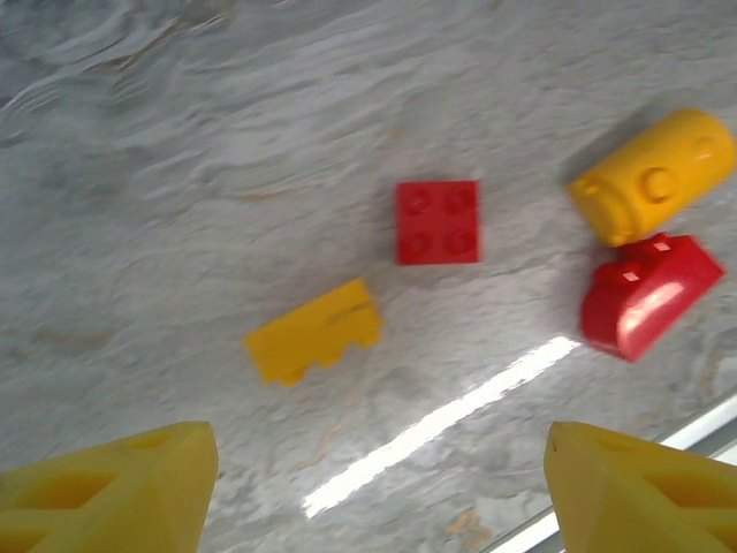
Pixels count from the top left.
If y grows downward from the top of the photo, does the rounded yellow-orange brick at 654,175 have a smaller y than the flat yellow-orange brick at 313,332?
Answer:
yes
Would you be wrong to say the rounded yellow-orange brick at 654,175 is in neither the centre nor the left of the picture?
Answer:
no
A graduated filter darkens the photo progressively toward its top edge. Which of the rounded yellow-orange brick at 654,175 or the red sloped brick at 648,294 gets darkened more?
Answer:
the rounded yellow-orange brick
Would the horizontal pixel coordinate of the centre be larger than that of the red sloped brick at 648,294?
Answer:
no
Should the operator aim the camera further right or left to frame the red sloped brick at 648,294 in the middle?
Answer:
right
After turning the image 90 degrees clockwise, is the flat yellow-orange brick at 313,332 below or above the red square four-stud brick at 438,221?
Answer:
above
